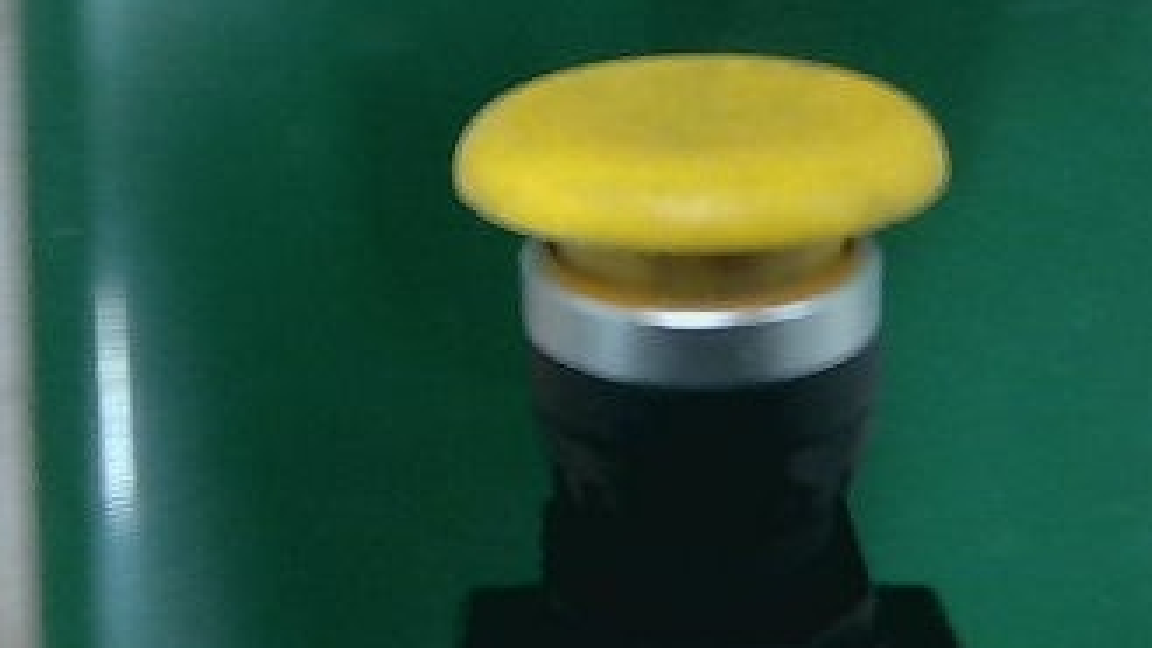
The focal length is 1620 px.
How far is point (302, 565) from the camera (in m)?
0.207
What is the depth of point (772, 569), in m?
0.135
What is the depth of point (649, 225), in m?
0.131
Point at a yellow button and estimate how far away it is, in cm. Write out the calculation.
Location: (705, 152)
Opposite edges: (456, 154), (947, 154)
Size in pixels = 947 - 456 = 491 px
Physical size ≈ 4.3 cm
Depth = focal length · physical size / size in pixels = 1620 · 4.3 / 491 = 14.2 cm
